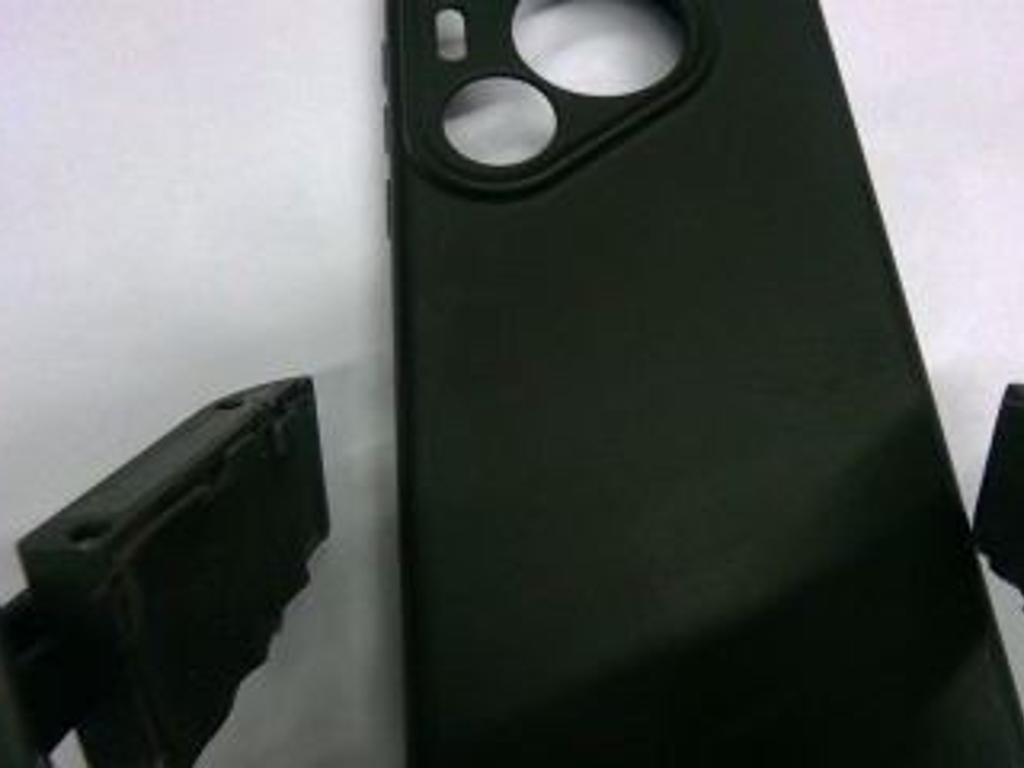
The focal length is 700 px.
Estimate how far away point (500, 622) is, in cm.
8.2
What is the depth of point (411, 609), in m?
0.082
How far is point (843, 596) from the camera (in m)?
0.084
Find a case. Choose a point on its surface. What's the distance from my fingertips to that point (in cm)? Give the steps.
Where the fingertips would meet: pixel (645, 431), depth: about 11.4 cm
Case: pixel (676, 417), depth: about 8.9 cm
Ahead = object depth - fingertip depth = 8.9 - 11.4 = -2.5 cm
Right of the fingertips: about 0.2 cm
Down from the fingertips: about -0.3 cm
Distance = sqrt(ahead^2 + right^2 + down^2) = sqrt((-2.5)^2 + 0.2^2 + (-0.3)^2) = 2.5 cm
